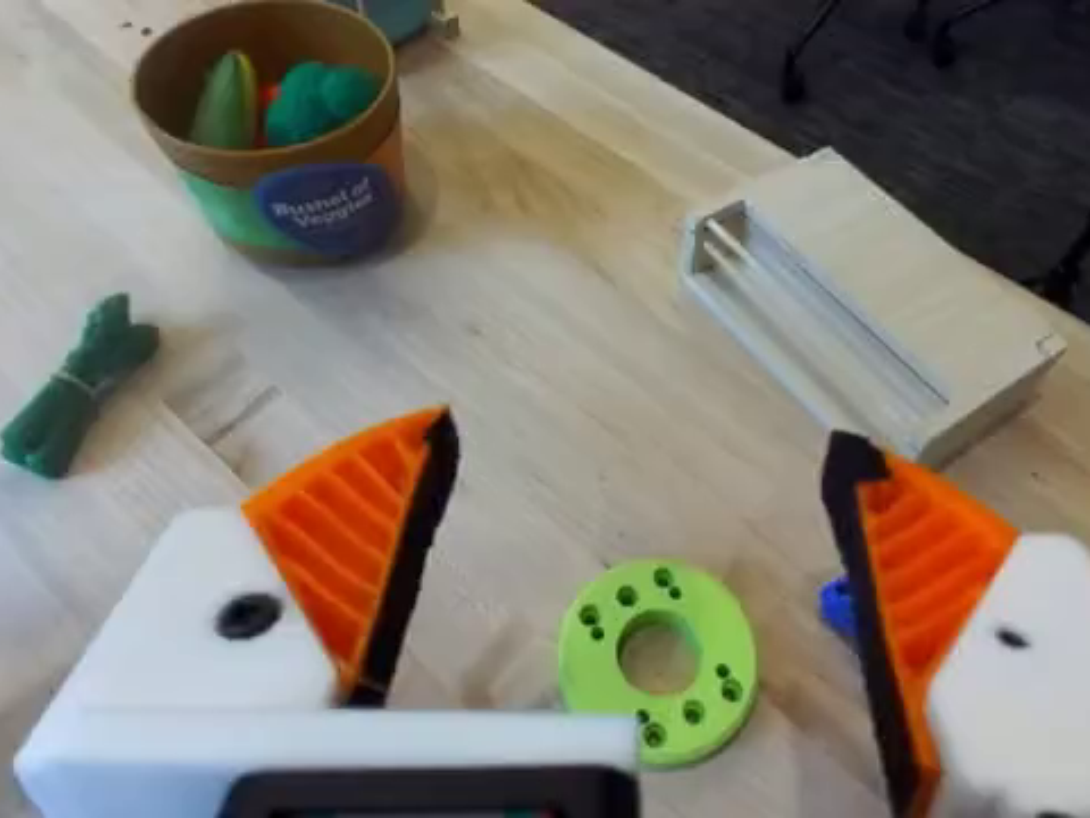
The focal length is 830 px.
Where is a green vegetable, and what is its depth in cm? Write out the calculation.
Pixel: (80, 387)
Opposite edges: (23, 467), (131, 321)
Size in the image = sqrt((131 - 23)**2 + (467 - 321)**2) = 182 px
Real size ~ 8.9 cm
Depth = focal length * real size / size in the image = 830 * 8.9 / 182 = 40.6 cm
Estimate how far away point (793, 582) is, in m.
0.403
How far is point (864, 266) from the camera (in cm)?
45.2
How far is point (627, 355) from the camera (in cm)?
47.5
